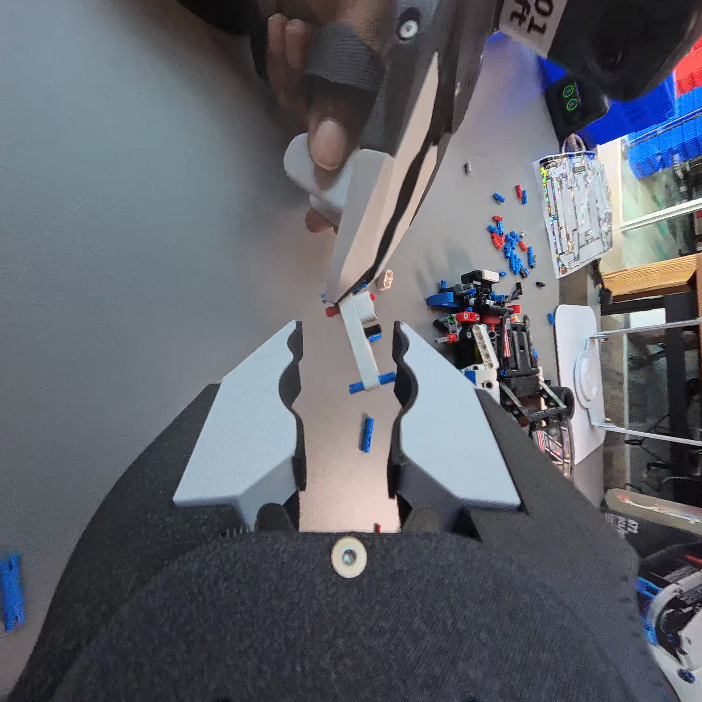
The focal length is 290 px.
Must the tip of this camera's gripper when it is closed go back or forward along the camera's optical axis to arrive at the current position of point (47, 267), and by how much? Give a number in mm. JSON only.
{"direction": "back", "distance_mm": 32}

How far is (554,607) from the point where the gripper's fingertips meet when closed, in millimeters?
124

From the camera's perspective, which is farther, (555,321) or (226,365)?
(555,321)

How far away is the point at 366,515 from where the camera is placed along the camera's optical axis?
206mm

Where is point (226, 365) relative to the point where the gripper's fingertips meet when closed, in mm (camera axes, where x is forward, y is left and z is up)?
(6, 67, -22)

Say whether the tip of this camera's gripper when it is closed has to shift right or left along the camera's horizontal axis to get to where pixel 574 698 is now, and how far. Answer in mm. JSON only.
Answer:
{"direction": "right", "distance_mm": 28}

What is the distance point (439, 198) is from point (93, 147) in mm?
250

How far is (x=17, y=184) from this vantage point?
0.117m

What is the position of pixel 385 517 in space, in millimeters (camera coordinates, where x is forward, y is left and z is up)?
(216, -25, -122)

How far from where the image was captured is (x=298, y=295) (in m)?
0.187

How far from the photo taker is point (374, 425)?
0.215 metres

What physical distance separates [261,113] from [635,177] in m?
5.551

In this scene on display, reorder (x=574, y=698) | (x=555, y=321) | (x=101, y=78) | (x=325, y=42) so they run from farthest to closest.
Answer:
(x=555, y=321) > (x=101, y=78) > (x=325, y=42) > (x=574, y=698)

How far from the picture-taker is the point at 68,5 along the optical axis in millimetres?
130

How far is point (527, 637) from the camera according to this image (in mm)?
41

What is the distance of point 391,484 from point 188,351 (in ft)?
0.545

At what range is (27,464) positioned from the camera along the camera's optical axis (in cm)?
11.4

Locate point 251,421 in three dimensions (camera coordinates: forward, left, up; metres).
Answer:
(0.080, 0.027, -0.019)

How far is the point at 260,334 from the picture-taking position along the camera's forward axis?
0.171 meters

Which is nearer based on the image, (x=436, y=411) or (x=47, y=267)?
(x=436, y=411)

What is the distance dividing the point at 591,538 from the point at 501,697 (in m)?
0.034

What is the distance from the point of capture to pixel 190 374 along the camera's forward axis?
149 mm

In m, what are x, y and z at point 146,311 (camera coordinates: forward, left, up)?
(0.140, 0.097, 0.019)

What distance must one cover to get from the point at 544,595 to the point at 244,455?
2.45 inches

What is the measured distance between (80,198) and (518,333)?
29.2 cm

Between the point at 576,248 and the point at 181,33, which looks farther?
the point at 576,248

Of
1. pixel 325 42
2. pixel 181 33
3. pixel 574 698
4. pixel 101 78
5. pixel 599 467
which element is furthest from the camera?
pixel 599 467
